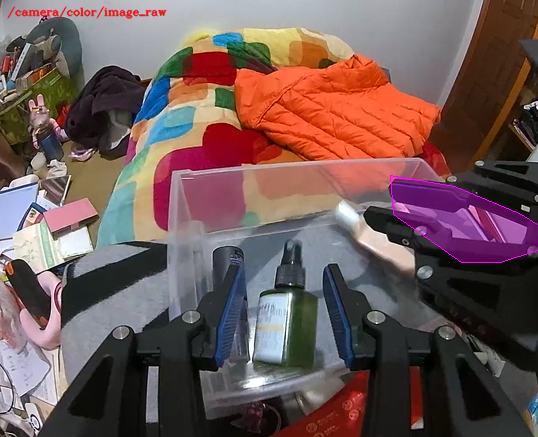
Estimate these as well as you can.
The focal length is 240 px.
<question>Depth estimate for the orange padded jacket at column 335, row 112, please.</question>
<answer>46.0 cm</answer>
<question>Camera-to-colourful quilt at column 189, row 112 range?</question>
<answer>51.8 cm</answer>
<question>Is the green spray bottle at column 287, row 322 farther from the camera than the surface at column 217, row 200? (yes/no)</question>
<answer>no</answer>
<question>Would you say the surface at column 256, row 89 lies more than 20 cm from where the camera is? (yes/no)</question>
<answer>yes</answer>
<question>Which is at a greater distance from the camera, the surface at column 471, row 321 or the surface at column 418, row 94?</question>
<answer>the surface at column 418, row 94</answer>
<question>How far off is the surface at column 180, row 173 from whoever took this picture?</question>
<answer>18.0 cm</answer>
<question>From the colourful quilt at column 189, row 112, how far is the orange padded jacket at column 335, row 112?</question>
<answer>33.7 cm</answer>
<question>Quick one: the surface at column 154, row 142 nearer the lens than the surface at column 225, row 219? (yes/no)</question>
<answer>no</answer>
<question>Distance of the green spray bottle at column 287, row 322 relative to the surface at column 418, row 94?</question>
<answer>244.2 cm</answer>
